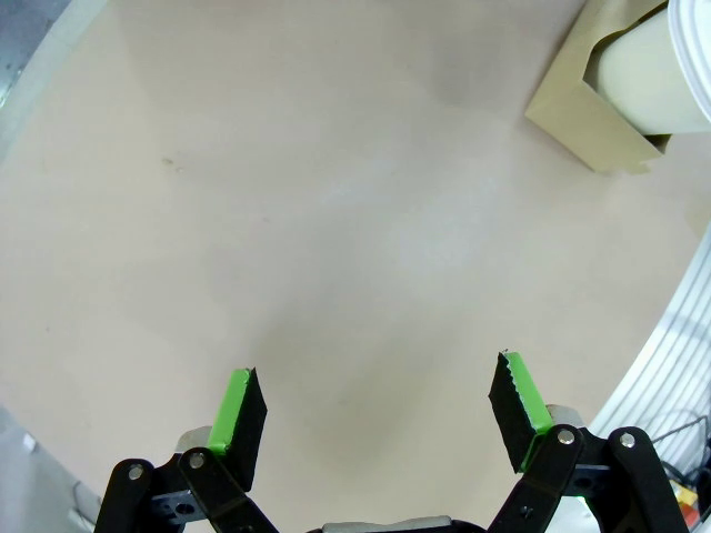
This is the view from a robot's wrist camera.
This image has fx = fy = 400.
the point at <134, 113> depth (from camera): 28.1 cm.
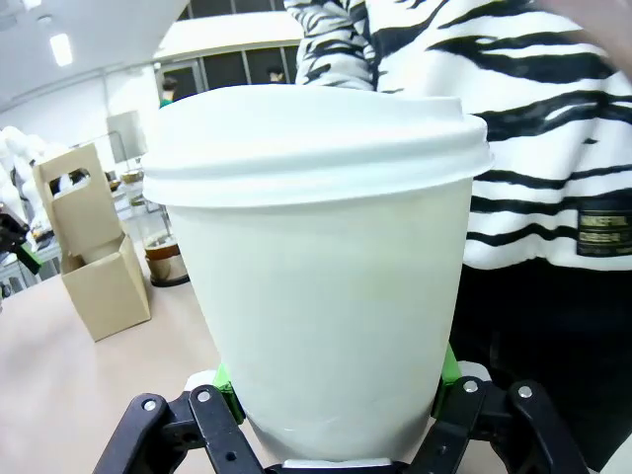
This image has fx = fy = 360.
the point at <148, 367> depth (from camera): 31.0 cm.
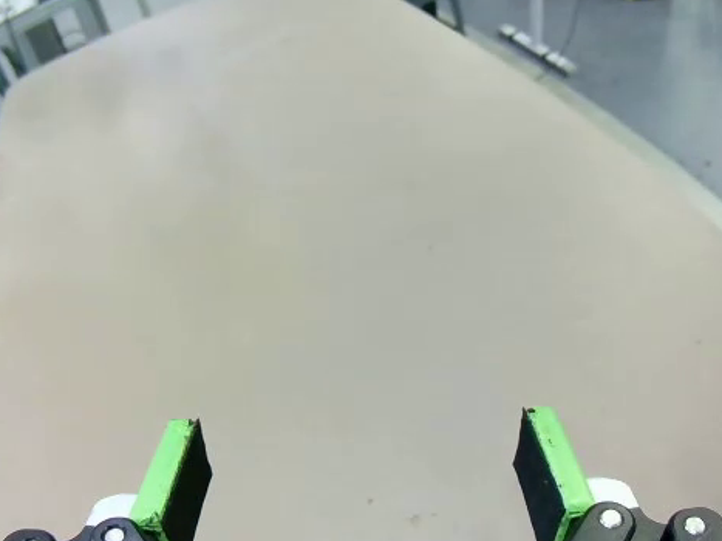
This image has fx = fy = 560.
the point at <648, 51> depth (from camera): 227.2 cm.
